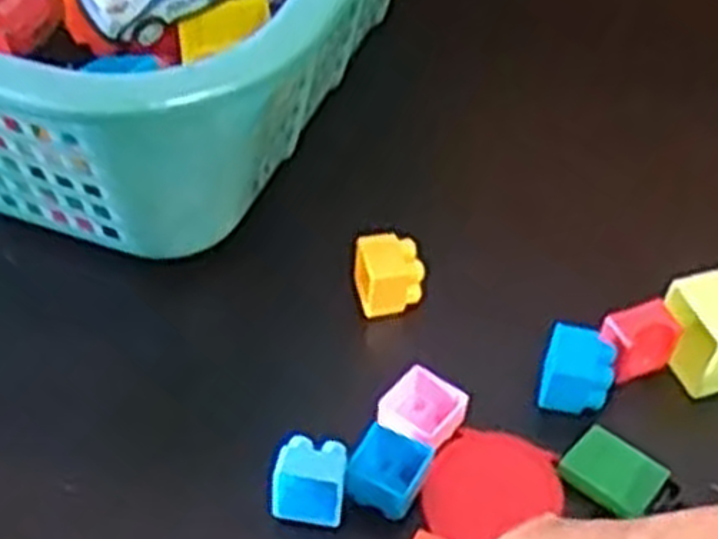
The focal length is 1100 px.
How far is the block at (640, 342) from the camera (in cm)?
35.3
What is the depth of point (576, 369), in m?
0.337
